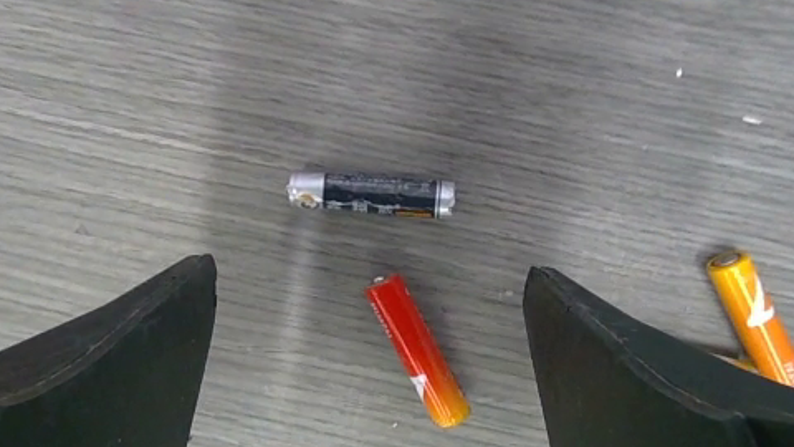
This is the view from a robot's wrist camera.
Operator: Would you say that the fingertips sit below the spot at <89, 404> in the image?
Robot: No.
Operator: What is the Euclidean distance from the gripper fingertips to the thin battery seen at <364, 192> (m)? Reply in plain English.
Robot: 0.024 meters, roughly.
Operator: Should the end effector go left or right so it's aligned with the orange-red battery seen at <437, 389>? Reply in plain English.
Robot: Right!
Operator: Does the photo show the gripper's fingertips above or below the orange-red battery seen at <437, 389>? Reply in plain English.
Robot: The gripper's fingertips appear above the orange-red battery seen at <437, 389> in the photo.
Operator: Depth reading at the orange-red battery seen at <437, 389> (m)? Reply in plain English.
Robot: It's roughly 0.167 meters from the lens.
